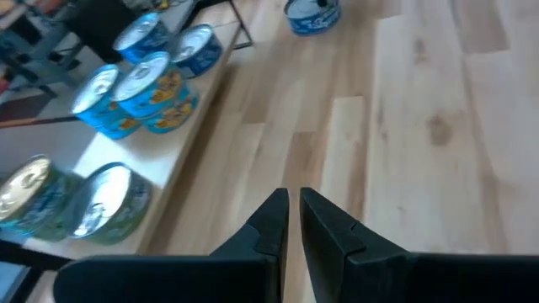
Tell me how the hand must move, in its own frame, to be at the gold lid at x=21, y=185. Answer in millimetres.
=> Move 286mm left, 79mm down and 170mm forward.
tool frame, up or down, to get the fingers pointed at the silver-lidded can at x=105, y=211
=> Move down.
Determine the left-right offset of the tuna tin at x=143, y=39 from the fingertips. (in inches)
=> Maybe 8.0in left.
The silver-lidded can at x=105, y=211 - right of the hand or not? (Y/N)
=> N.
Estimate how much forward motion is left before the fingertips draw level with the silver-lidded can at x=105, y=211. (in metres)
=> Looks like 0.134m.
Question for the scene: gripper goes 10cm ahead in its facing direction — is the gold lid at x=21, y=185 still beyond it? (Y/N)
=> Y.
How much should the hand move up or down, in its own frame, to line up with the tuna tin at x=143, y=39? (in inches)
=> The gripper should go 3.1in up.
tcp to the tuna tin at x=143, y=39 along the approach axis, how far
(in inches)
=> 13.6in along the approach axis.
